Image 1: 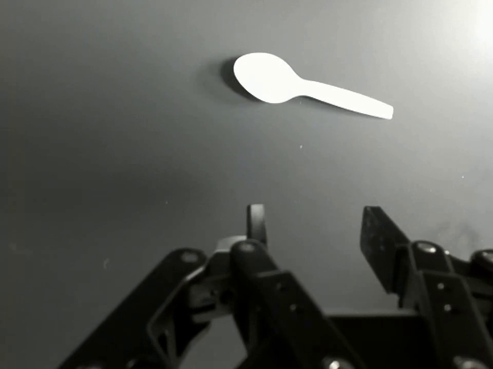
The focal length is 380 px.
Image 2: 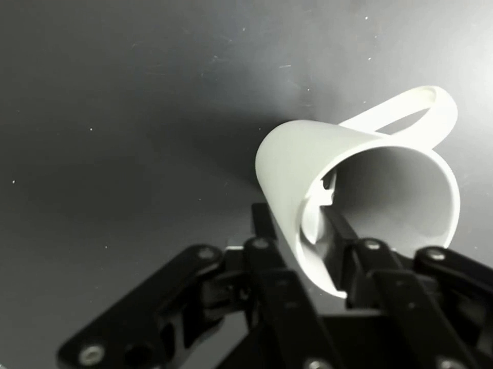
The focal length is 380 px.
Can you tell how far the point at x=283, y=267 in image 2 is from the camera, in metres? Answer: 0.114
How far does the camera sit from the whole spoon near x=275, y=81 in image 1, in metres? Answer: 0.270
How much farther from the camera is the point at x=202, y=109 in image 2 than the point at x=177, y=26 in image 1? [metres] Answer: 0.043
